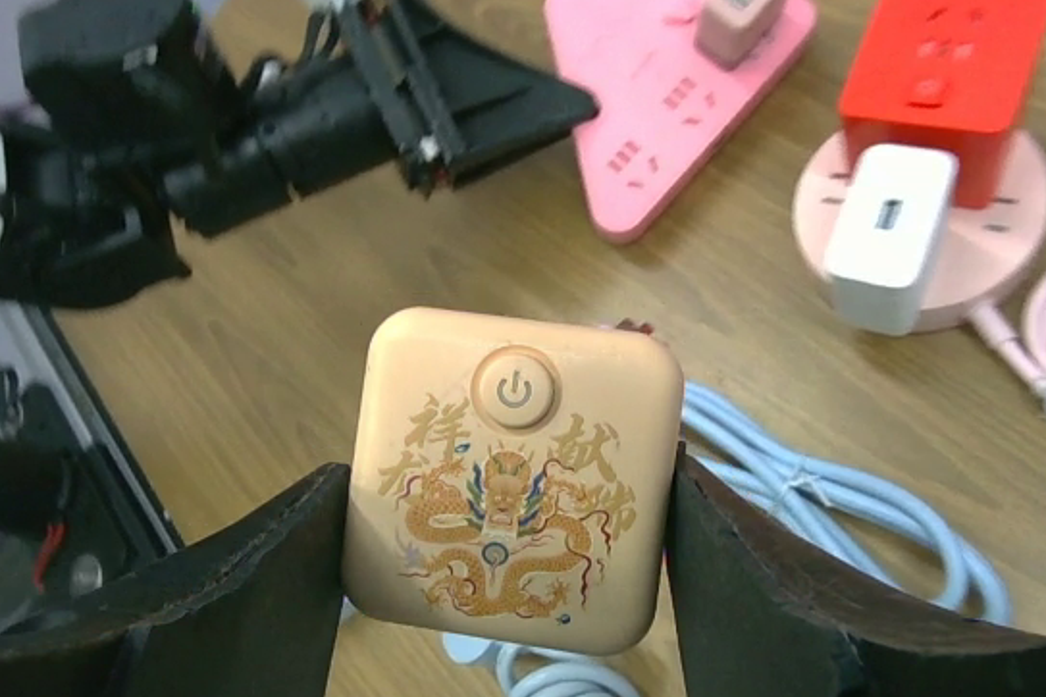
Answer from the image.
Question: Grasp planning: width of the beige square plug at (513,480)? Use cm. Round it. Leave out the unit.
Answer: 6

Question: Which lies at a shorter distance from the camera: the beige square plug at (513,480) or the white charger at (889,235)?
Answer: beige square plug

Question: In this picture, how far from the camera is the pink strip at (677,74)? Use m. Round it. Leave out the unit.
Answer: 0.38

